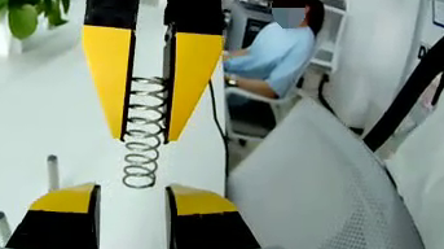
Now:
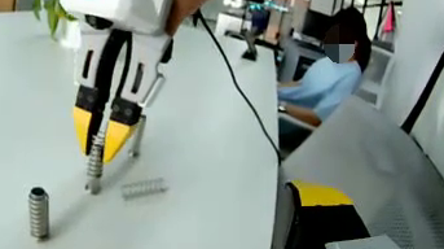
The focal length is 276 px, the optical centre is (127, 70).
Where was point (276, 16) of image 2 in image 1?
out of view
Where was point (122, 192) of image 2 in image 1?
hidden
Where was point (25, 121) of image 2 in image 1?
out of view
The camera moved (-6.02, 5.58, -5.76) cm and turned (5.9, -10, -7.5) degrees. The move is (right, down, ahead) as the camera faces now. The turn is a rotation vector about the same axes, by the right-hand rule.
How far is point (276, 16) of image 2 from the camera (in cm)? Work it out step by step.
Match in image 1: out of view, so can't triangulate
Depth by eye ≈ 434.9 cm
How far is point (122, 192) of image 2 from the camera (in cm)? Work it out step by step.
Match in image 1: hidden, so can't triangulate
Depth by eye ≈ 28.1 cm
